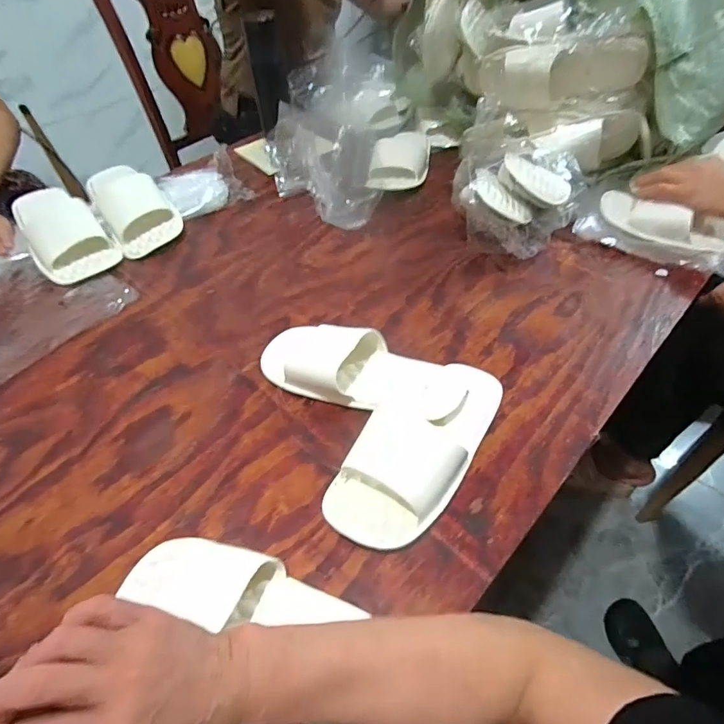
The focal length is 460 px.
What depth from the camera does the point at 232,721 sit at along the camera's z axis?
0.269 metres

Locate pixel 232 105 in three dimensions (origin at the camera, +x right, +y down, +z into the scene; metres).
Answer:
(-0.352, -0.694, 1.264)

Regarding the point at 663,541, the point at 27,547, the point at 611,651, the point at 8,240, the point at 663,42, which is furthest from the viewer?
the point at 663,541

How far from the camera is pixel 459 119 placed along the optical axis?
2.925 ft

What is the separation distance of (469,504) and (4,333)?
0.648 m

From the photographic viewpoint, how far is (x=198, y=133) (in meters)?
1.536

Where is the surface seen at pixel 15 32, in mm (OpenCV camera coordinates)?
(-1264, -1200, 1713)

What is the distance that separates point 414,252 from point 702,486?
100.0 cm

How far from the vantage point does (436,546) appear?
39.9 centimetres

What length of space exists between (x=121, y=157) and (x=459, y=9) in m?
1.723

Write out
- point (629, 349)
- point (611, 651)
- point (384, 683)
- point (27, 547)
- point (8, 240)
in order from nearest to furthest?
point (384, 683) → point (27, 547) → point (629, 349) → point (8, 240) → point (611, 651)

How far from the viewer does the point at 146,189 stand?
75.4 centimetres

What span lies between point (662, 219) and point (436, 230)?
0.323 metres

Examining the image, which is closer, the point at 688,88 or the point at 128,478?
the point at 128,478

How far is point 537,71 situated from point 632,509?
3.129 ft

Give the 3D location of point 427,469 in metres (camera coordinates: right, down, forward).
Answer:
(0.059, 0.096, 0.406)

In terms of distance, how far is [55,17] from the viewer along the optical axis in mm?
1830

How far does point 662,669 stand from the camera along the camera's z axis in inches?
31.45

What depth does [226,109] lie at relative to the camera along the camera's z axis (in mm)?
1285

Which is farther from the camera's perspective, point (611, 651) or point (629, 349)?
point (611, 651)

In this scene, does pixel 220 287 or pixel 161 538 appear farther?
pixel 220 287

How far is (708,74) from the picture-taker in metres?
0.684

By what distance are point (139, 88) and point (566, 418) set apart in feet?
4.961
